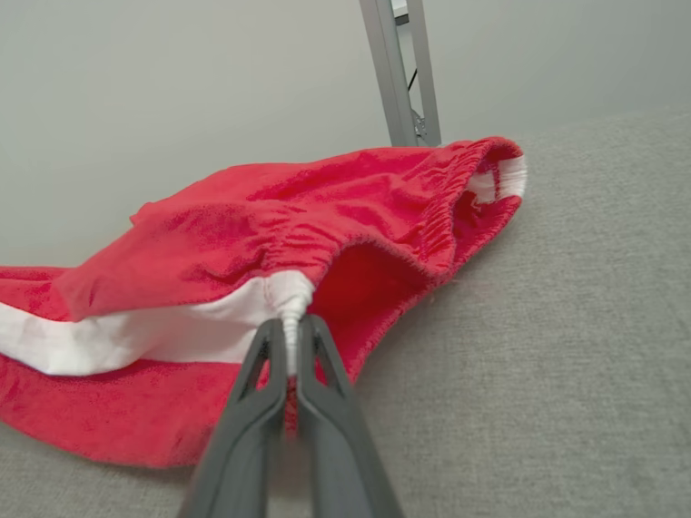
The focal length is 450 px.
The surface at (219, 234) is 3.3 inches above the table.
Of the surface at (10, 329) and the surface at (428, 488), the surface at (428, 488) is lower.
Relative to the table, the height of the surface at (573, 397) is 0.0 inches.
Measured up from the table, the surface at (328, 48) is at 1.2 inches.
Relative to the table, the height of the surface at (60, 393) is 1.4 inches.
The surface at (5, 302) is 2.7 inches above the table.
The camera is 5.5 inches above the table.
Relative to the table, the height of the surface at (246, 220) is 3.4 inches.
